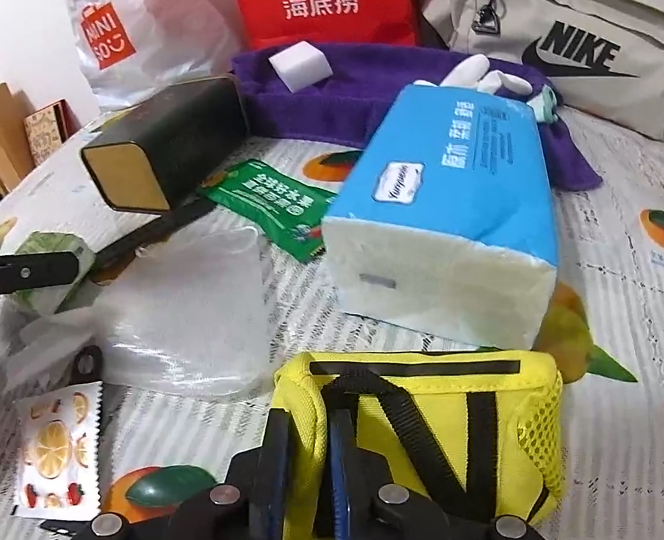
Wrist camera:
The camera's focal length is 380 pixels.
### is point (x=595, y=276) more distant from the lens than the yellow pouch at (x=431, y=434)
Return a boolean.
true

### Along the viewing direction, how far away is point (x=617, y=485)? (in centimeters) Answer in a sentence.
Looking through the camera, point (x=617, y=485) is about 10.0 cm away.

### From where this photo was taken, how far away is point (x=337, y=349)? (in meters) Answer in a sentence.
Looking through the camera, point (x=337, y=349) is about 0.161 m away.

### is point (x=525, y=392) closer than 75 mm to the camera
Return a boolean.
false

